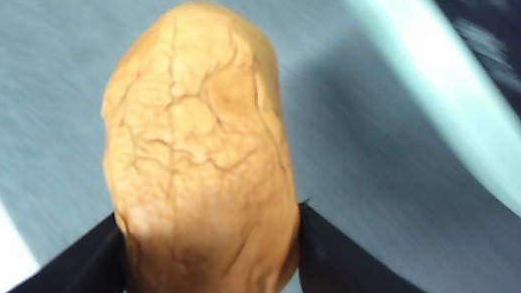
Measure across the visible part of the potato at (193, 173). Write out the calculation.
True size ≈ 4.4 cm
Endpoints: (108, 186), (290, 159)
Apparent size = √((290 - 108)² + (186 - 159)²) = 184 px
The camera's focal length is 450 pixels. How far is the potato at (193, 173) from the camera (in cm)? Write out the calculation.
Distance from the camera = focal length · true size / apparent size = 450 · 4.4 / 184 = 10.8 cm
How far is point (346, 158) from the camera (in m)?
0.234
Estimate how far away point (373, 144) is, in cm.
23.3
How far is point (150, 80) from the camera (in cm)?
10.8
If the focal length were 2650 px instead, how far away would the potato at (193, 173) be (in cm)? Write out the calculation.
Distance from the camera = focal length · true size / apparent size = 2650 · 4.4 / 184 = 63.4 cm
